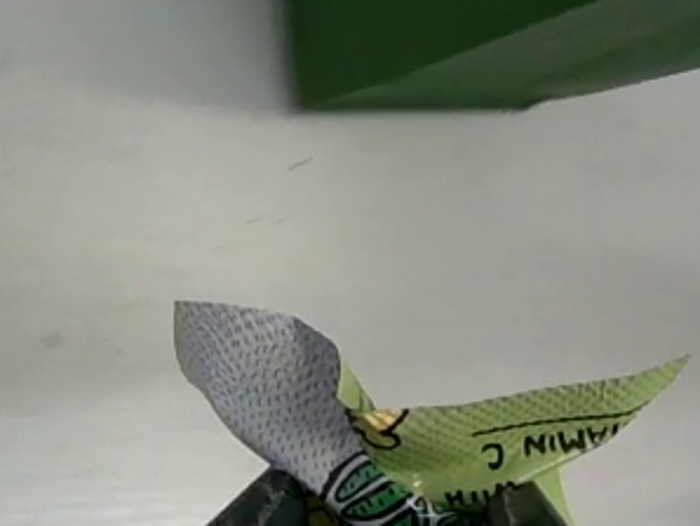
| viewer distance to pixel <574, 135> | 39.4cm |
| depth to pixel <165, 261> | 30.2cm |
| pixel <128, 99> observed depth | 29.9cm |
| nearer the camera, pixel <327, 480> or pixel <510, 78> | Pixel <327, 480> |
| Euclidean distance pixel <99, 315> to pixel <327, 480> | 17.6cm |
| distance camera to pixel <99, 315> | 29.1cm |
